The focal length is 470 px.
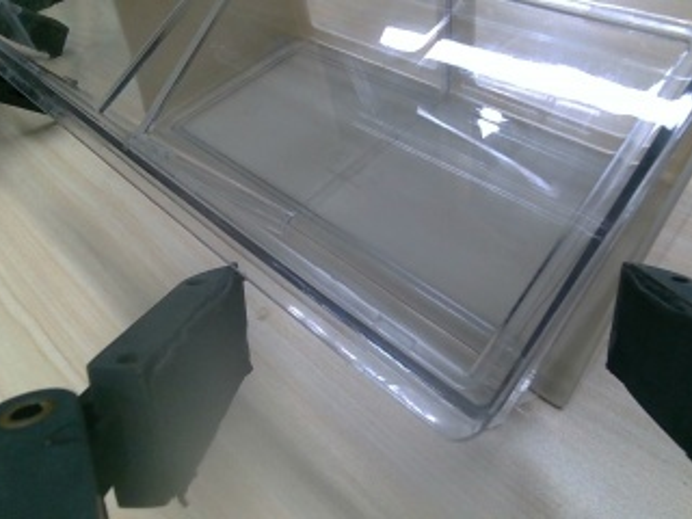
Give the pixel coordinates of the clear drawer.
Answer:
[450,357]

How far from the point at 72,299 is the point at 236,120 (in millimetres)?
132

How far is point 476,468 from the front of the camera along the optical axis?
0.14 m

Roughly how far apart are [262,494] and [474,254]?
120 millimetres

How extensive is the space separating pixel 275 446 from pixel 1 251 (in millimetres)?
186

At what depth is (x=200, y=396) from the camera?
81mm

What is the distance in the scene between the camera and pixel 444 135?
0.24m

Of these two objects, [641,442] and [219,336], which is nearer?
[219,336]

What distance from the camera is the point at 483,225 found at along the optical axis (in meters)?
0.20

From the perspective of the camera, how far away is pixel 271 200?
0.776ft

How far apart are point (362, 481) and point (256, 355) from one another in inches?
2.49

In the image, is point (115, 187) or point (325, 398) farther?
point (115, 187)

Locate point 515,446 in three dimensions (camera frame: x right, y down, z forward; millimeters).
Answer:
(55, 60, 147)

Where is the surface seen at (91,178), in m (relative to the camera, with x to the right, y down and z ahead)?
(-0.142, -0.046, 0.277)

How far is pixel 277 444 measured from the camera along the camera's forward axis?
162mm

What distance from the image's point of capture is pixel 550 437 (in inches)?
5.76

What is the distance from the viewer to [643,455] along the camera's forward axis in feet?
0.45

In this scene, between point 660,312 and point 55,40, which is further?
point 55,40
